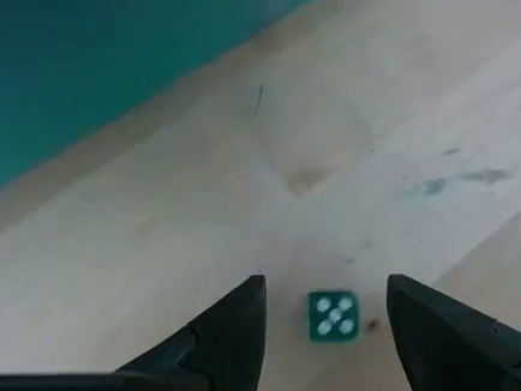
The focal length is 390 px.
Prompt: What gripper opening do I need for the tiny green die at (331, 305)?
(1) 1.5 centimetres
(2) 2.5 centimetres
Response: 1

